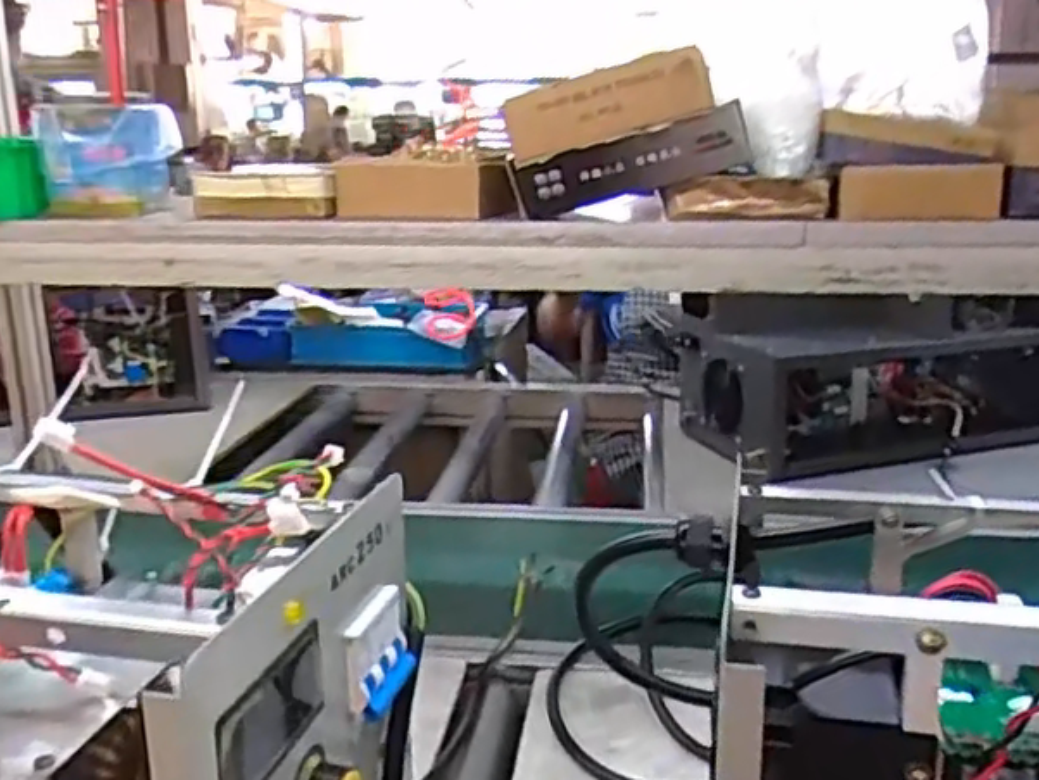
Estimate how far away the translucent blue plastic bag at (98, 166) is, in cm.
95.8
